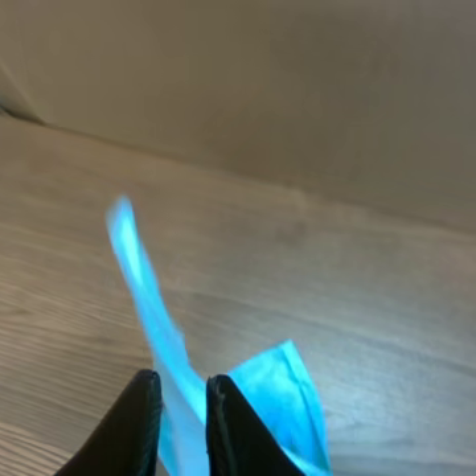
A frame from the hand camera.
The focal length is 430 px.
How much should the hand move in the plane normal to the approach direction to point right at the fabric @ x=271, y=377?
Right: 9.4 centimetres / down: 27.2 centimetres
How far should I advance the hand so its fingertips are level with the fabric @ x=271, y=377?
28.6 centimetres
